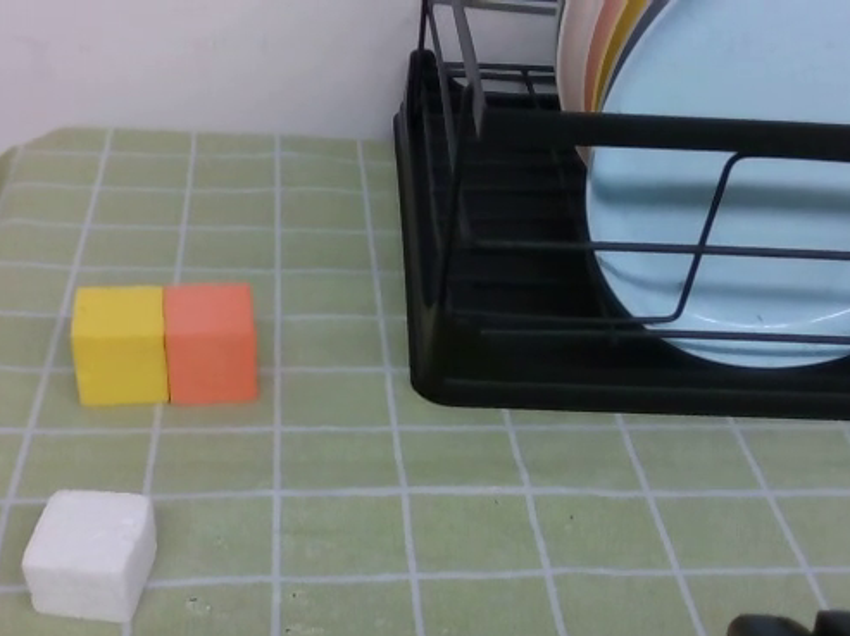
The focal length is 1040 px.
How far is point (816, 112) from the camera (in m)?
0.453
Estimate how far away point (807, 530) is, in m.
0.415
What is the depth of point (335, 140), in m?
0.680
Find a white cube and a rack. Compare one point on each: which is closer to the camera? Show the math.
White cube: at (88, 555), depth ~ 35.3 cm
Rack: at (518, 326), depth ~ 46.2 cm
Depths: 35.3 < 46.2
Closer to the camera: white cube
